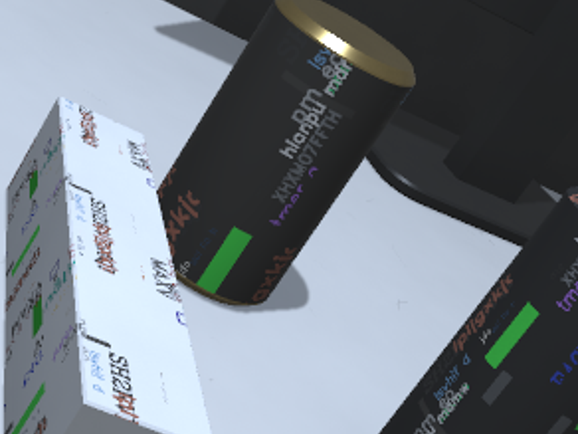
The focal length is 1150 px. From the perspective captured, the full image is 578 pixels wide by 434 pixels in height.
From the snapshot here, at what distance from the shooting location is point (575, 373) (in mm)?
397

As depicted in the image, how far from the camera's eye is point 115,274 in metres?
0.351

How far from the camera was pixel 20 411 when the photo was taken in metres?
0.329

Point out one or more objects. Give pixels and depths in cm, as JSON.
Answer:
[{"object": "jar", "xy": [563, 355], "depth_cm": 39.7}, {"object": "box", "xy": [96, 349], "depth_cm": 31.0}, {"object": "can", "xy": [278, 147], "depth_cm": 45.7}]

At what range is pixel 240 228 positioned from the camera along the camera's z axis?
0.470m

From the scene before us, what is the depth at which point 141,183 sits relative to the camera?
16.58 inches
